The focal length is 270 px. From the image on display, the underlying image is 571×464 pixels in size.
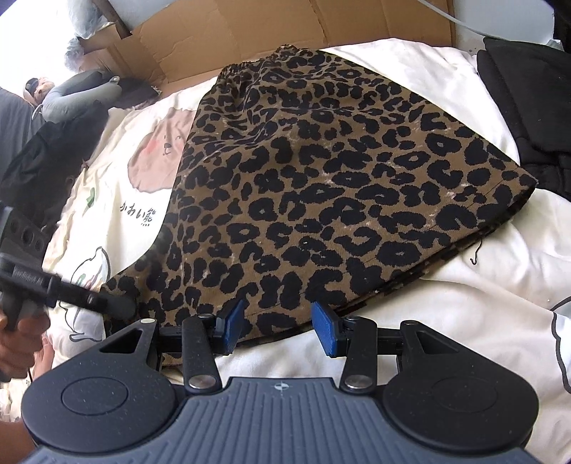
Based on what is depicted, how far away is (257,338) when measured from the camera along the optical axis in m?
0.171

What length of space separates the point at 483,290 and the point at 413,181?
0.313ft

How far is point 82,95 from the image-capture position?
1.457 ft

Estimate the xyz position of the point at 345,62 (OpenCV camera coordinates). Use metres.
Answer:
(0.072, -0.229, 0.273)

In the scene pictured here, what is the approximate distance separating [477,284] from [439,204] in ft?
0.203

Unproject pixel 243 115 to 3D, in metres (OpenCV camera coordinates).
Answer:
(-0.055, -0.159, 0.298)

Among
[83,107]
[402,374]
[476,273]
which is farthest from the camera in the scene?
[83,107]

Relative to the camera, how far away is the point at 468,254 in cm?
14.6

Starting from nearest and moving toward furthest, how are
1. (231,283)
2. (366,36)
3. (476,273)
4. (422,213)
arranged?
1. (476,273)
2. (422,213)
3. (231,283)
4. (366,36)

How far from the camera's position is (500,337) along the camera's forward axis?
115mm

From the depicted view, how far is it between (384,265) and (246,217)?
116mm

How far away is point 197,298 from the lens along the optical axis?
194 millimetres

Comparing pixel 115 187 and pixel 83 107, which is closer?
pixel 115 187

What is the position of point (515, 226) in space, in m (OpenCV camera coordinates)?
(0.167, -0.013, 0.141)

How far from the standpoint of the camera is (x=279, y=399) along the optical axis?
0.053 meters

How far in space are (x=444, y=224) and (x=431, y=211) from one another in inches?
0.53

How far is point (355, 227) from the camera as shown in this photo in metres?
0.181

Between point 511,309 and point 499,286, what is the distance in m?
0.018

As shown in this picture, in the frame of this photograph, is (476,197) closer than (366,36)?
Yes

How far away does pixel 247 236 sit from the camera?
20.6cm

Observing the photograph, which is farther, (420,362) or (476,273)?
(476,273)

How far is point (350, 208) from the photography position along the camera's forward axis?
19.0 centimetres

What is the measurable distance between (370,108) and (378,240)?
0.157 meters
